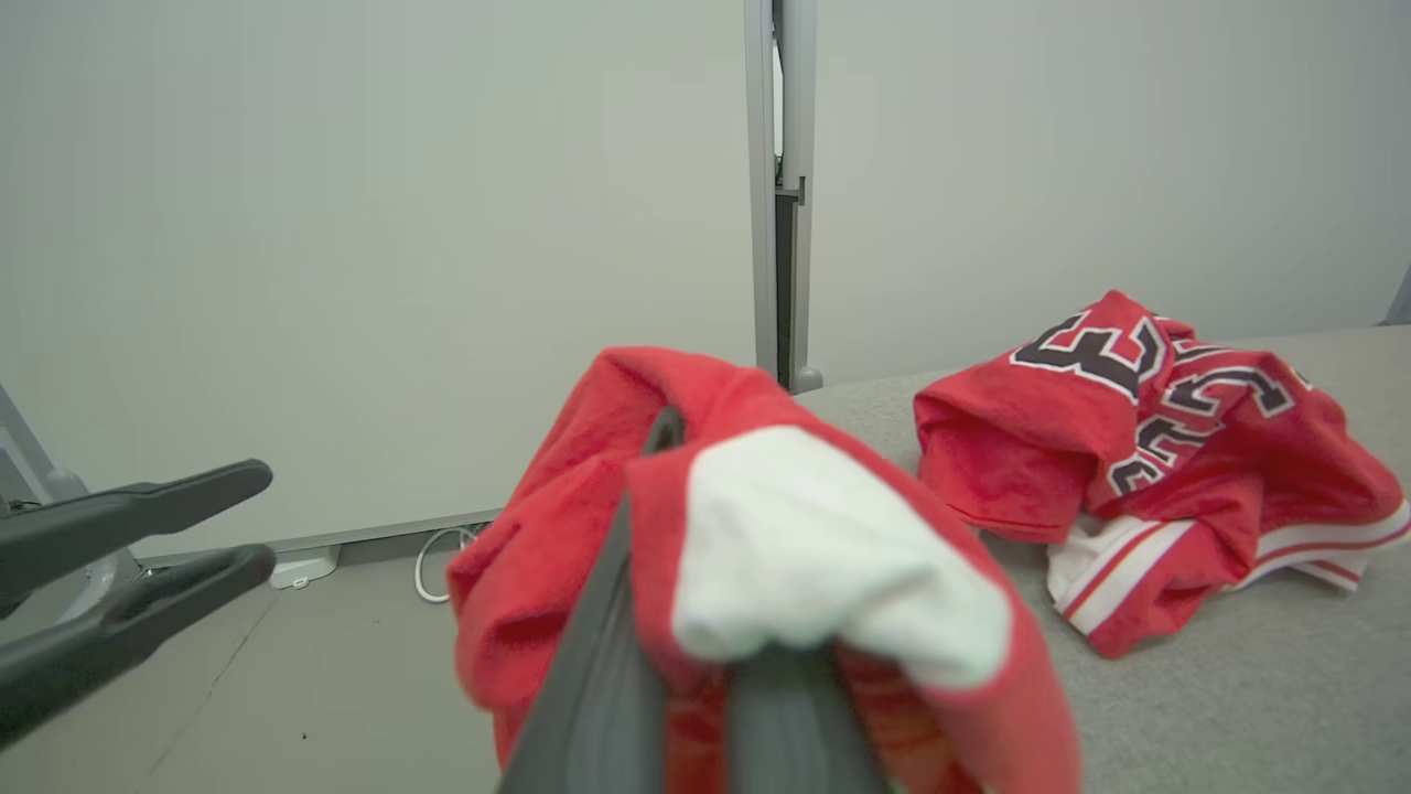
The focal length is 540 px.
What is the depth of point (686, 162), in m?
0.632
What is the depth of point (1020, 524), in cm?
25.2
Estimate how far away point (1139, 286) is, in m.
0.781
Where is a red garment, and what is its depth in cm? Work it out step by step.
Pixel: (1129, 422)
Edge pixels: (1049, 581), (1269, 353)
Span in pixels = √((1269 − 1049)² + (581 − 353)²) = 317 px
True span ≈ 13.5 cm
Depth = focal length × true span / span in pixels = 540 × 13.5 / 317 = 23.0 cm
